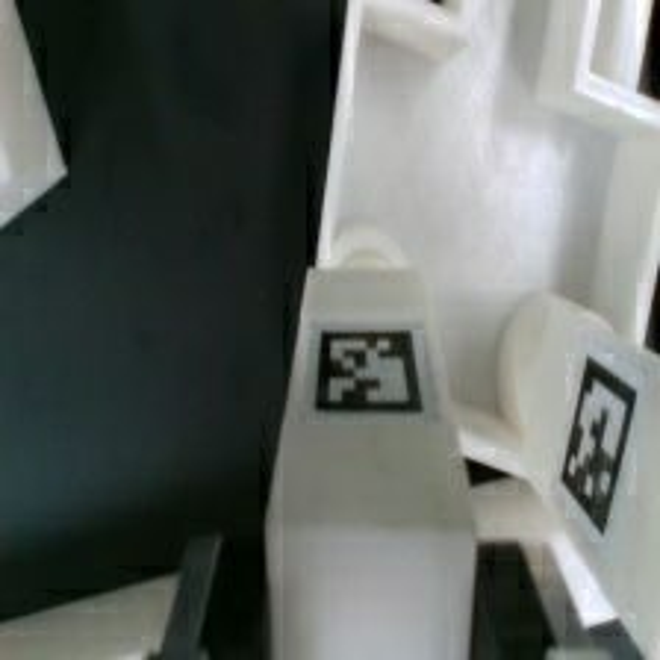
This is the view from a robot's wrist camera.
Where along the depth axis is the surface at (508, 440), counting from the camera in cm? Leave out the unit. 15.1
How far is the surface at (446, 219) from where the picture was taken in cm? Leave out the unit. 16.4
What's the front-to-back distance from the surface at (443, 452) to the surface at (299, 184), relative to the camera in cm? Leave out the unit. 9.0
